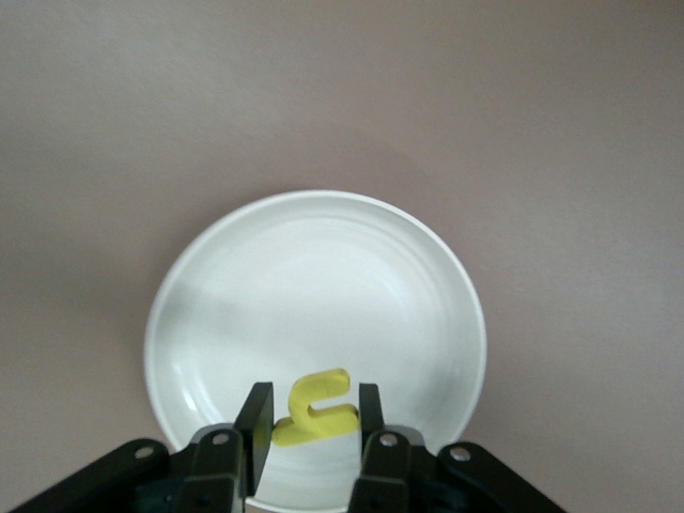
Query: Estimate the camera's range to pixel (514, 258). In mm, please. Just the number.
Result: 273
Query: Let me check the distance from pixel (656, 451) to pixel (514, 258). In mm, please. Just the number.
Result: 187
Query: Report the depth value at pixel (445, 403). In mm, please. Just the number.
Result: 262
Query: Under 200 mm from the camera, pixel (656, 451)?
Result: Nope.
